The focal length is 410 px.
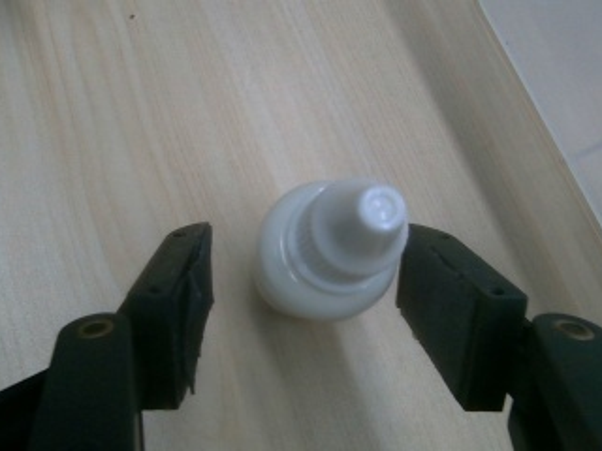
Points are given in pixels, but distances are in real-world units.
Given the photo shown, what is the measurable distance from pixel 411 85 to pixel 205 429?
0.139 m

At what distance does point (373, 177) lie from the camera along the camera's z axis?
147mm

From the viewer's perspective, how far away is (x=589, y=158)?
6.29 inches

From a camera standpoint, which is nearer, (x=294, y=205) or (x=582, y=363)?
(x=582, y=363)

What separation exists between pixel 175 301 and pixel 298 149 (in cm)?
8.9

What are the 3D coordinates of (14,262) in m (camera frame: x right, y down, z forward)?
(-0.093, 0.012, 0.125)

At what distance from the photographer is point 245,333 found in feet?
0.430

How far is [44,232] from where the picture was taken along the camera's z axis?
12.8 centimetres

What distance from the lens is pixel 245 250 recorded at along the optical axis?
0.136 meters

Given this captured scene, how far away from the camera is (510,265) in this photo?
148mm

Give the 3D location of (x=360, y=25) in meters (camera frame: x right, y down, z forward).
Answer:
(0.022, -0.076, 0.158)

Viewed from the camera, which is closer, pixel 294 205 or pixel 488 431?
pixel 294 205

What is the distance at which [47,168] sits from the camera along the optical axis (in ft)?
0.433

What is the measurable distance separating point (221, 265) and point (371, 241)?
72 mm

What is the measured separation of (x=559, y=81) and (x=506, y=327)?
5.29 inches

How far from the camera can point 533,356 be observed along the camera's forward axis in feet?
0.220

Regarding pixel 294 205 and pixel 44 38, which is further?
pixel 44 38

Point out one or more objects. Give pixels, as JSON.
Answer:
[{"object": "small white bottle", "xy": [335, 247]}]
